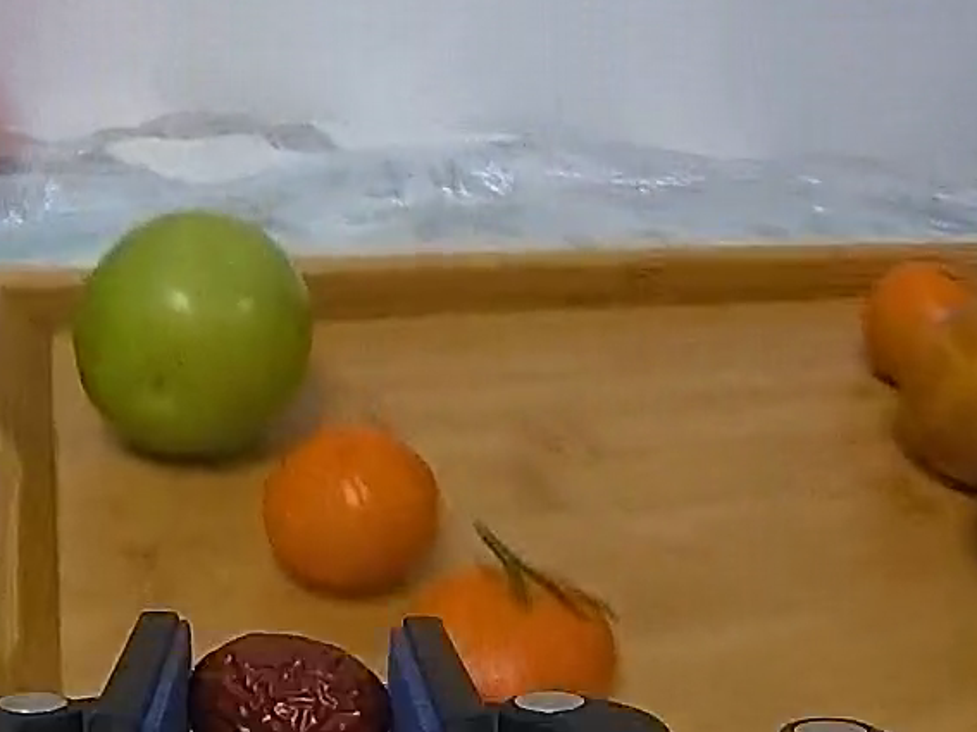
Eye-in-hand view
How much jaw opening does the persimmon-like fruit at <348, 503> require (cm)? Looks like 3.7 cm.
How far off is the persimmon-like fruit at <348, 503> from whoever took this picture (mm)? About 265 mm from the camera.
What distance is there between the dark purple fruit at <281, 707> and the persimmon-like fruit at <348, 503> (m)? ~0.128 m
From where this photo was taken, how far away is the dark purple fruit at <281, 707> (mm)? The camera is 138 mm from the dark purple fruit at <281, 707>.
